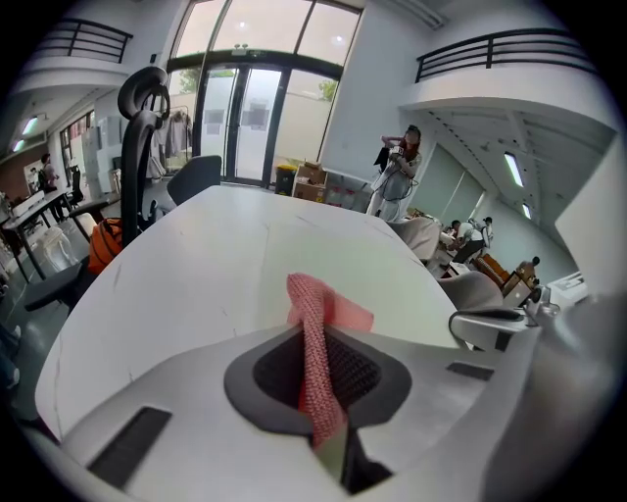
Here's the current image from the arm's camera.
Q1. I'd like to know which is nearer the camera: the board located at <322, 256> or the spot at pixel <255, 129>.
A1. The board located at <322, 256>.

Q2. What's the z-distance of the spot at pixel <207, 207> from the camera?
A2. 335 mm, roughly.

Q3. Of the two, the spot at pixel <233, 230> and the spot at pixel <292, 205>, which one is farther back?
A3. It would be the spot at pixel <292, 205>.

